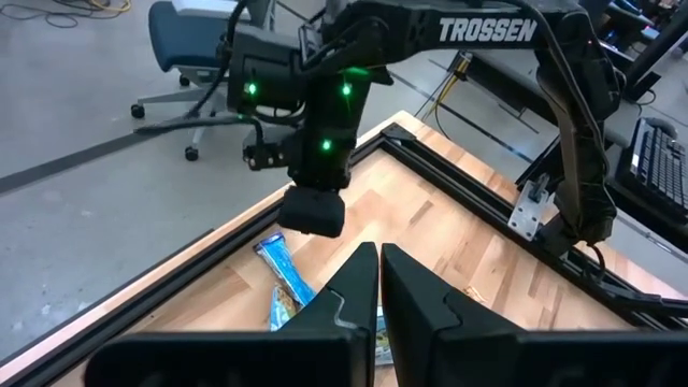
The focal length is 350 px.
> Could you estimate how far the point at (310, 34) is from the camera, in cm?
30.1 cm from the camera.
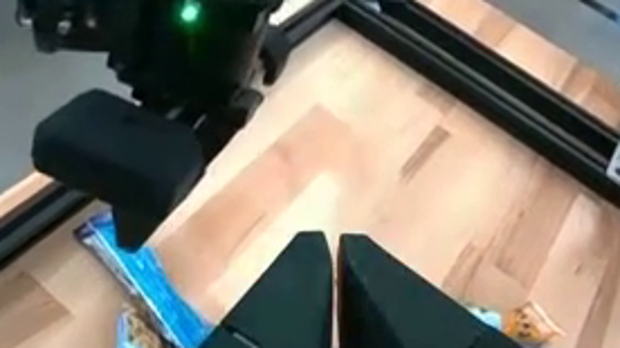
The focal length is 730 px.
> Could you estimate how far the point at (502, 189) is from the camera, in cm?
61.5 cm from the camera.
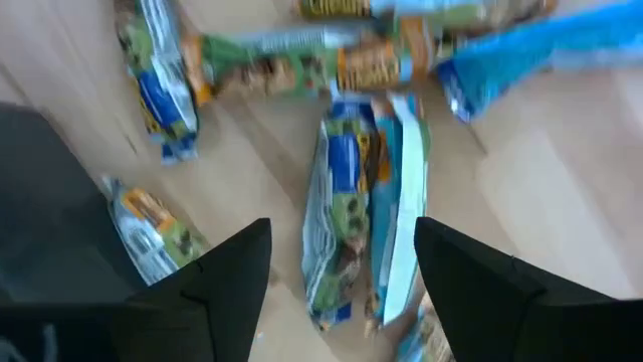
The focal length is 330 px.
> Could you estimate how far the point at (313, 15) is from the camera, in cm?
17.1 cm from the camera.
